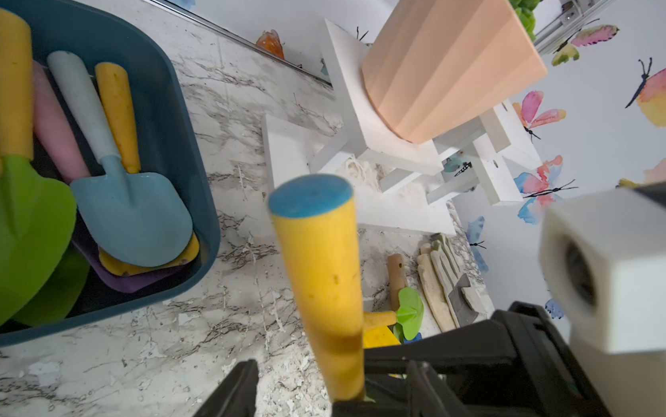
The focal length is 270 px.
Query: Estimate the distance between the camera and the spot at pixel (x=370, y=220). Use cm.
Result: 45.2 cm, roughly.
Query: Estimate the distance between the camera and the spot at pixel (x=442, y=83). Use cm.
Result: 22.9 cm, roughly.
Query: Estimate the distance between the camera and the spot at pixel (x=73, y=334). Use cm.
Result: 19.2 cm, roughly.
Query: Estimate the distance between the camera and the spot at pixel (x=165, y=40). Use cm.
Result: 35.6 cm, roughly.
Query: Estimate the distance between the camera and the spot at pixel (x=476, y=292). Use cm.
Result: 63.2 cm, roughly.
